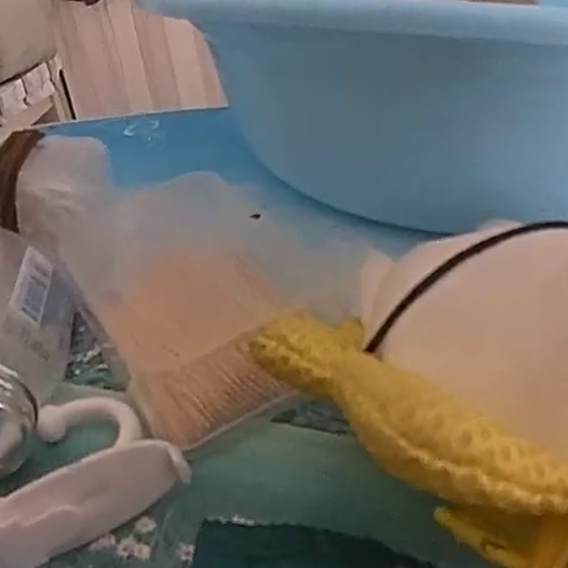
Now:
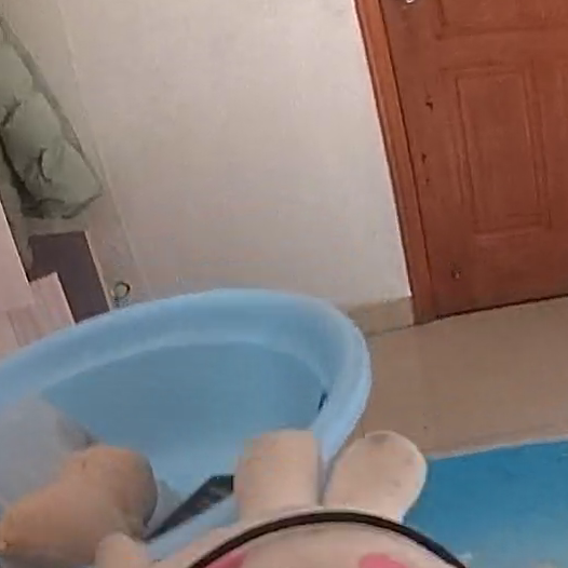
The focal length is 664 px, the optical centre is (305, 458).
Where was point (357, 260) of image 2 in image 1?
hidden
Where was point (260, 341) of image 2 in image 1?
out of view
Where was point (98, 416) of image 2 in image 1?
hidden
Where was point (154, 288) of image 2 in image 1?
hidden
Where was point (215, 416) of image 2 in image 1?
hidden
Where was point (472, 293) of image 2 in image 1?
out of view
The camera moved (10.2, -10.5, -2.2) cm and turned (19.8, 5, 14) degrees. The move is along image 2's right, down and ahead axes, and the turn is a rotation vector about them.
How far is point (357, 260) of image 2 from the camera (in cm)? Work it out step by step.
In image 1: hidden, so can't triangulate
Depth ≈ 167.0 cm
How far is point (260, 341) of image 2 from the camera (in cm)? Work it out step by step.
In image 1: out of view, so can't triangulate
Depth ≈ 34.8 cm
